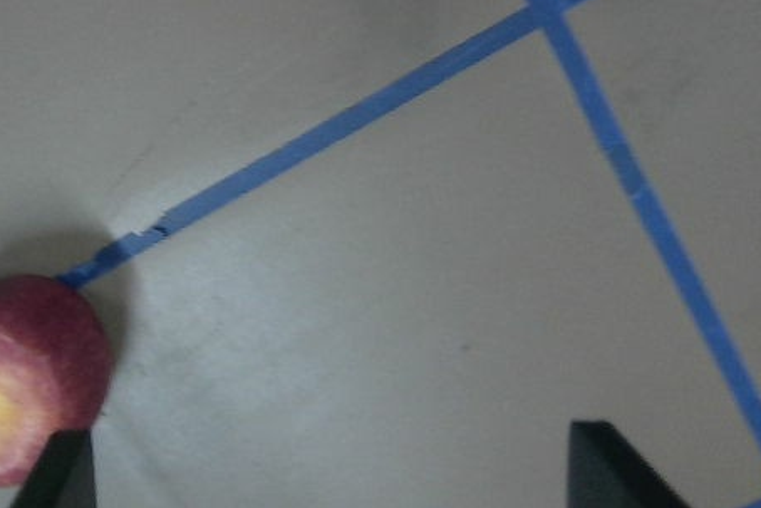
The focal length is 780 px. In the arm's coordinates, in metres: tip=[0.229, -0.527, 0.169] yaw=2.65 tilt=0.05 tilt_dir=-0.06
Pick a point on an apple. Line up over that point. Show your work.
Apple: pixel (9, 362)
Going straight down, the gripper lands at: (316, 246)
Error right in the image ~ -0.111 m
Error up in the image ~ -0.029 m
Image right, in the arm's axes = (cos(yaw), sin(yaw)) = (cos(2.65), sin(2.65)) = (-0.882, 0.472)
Image up, in the arm's axes = (-sin(yaw), cos(yaw)) = (-0.472, -0.882)
Move = error right * image right + error up * image up = -0.111 * (-0.882, 0.472) + (-0.029) * (-0.472, -0.882) = (0.112, -0.027) m
Target = tip + move = (0.229, -0.527) + (0.112, -0.027) = (0.341, -0.554) m
Length of the move = sqrt(0.112**2 + (-0.027)**2) = 0.115 m
Lined up before moving (within 0.02 m)? 0.115 >= 0.02, so no
